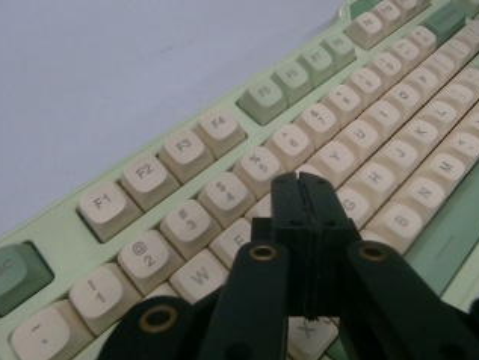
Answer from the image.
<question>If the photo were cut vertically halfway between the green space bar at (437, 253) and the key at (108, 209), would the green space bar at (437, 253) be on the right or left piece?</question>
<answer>right</answer>
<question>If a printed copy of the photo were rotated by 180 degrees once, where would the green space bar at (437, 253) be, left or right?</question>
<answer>left</answer>
